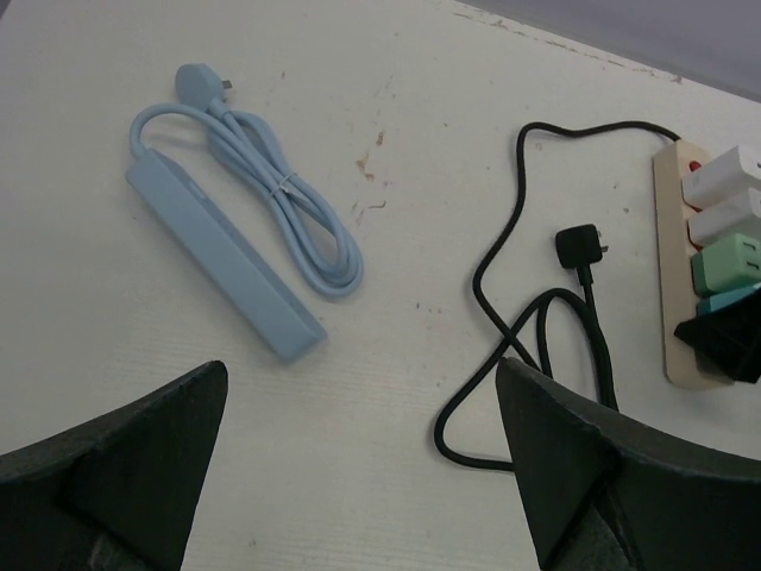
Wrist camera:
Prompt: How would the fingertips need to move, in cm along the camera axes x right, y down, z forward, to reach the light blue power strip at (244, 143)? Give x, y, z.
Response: (-10.1, -13.6, 20.3)

